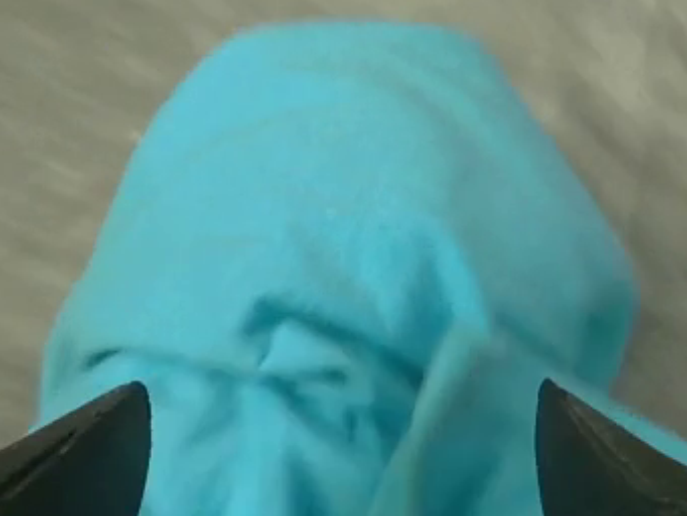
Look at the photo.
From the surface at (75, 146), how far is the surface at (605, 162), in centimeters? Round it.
32 centimeters
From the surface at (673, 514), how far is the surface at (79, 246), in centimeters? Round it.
45 centimeters
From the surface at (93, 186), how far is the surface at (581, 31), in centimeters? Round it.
30 centimeters
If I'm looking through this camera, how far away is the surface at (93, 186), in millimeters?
496 millimeters
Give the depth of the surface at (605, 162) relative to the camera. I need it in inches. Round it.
16 inches
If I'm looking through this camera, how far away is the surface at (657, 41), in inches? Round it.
17 inches
